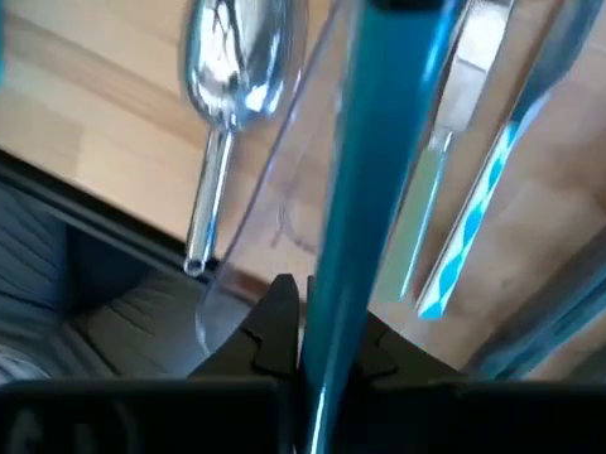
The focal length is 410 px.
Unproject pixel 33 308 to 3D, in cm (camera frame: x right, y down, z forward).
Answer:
(-33.2, 10.0, 47.3)

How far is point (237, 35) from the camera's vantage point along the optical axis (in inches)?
7.85

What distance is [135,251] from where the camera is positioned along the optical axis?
281 mm

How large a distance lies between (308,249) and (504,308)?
124 mm

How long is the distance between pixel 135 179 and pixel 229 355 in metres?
0.23

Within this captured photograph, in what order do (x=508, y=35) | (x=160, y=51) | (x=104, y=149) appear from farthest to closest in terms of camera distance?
(x=104, y=149), (x=160, y=51), (x=508, y=35)

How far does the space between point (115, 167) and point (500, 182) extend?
23.0 centimetres

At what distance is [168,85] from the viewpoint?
0.755ft

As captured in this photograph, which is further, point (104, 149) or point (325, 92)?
point (104, 149)

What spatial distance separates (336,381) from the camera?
65 millimetres

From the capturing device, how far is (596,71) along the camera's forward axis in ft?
0.64

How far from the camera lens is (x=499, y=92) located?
20.4 cm

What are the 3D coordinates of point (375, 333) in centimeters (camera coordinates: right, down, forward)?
(1.3, 1.9, 7.4)

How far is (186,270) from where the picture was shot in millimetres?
258

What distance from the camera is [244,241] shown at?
0.27 m

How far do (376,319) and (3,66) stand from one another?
286mm

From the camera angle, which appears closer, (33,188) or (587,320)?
(587,320)

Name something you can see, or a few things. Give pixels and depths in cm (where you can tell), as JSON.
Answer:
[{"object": "clear container", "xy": [279, 215]}, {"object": "silver scoop", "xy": [230, 63], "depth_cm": 20.3}, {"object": "slim teal spatula", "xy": [349, 189]}]
